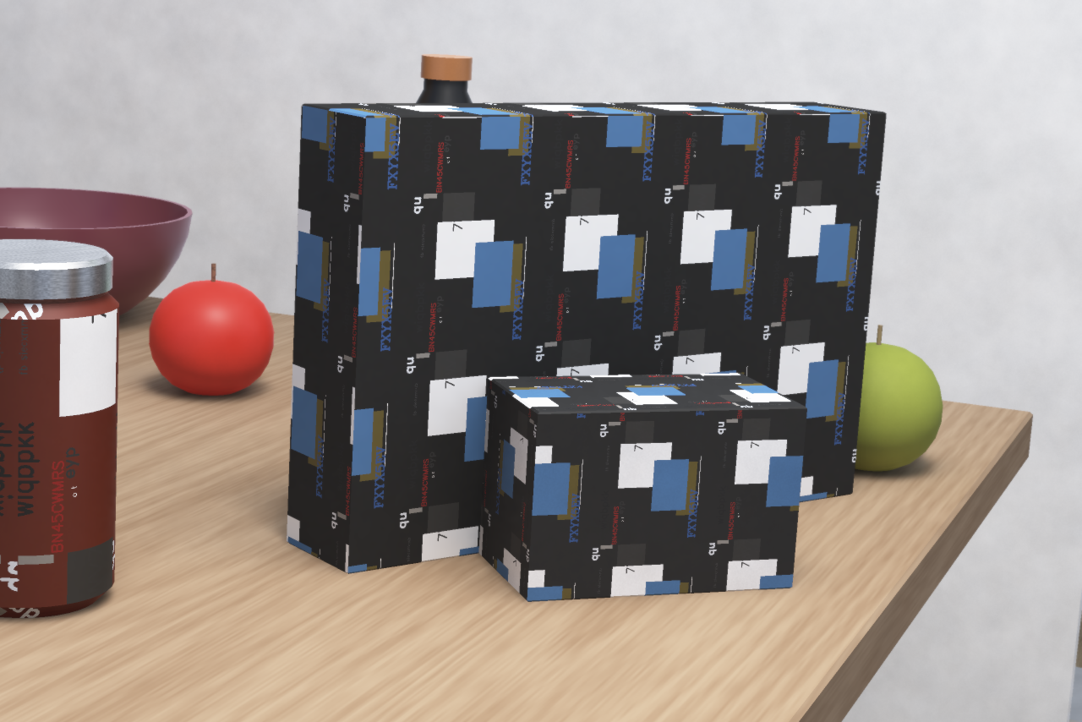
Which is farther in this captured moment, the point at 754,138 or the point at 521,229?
the point at 754,138

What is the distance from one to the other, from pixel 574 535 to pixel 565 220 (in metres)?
0.14

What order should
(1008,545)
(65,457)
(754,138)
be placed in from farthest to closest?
1. (1008,545)
2. (754,138)
3. (65,457)

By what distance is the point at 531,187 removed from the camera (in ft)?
2.93

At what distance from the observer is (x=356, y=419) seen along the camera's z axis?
2.832 feet

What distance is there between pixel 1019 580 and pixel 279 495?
0.81 m

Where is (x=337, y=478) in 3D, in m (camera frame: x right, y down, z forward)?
(-0.084, 0.049, 0.876)

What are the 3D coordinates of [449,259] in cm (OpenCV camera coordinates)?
(-3.8, -4.2, 87.6)

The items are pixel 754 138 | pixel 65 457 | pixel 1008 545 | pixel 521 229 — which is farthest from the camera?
pixel 1008 545

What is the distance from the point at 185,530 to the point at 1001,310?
0.84 metres

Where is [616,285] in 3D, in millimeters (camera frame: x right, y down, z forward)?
(33, -33, 933)

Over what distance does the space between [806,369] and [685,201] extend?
0.391 feet

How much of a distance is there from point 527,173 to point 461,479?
13.3 centimetres

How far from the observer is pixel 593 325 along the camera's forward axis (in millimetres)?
929

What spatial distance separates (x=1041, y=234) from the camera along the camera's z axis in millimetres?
1571

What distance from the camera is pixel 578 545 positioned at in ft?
2.81

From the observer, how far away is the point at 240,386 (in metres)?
1.17

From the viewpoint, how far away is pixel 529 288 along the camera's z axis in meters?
0.90

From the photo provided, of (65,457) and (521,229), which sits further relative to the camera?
(521,229)

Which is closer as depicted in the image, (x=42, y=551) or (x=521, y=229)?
(x=42, y=551)

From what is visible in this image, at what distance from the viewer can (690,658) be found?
31.45 inches

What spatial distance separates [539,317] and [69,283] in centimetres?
21.8

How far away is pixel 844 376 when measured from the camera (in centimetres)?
103.1
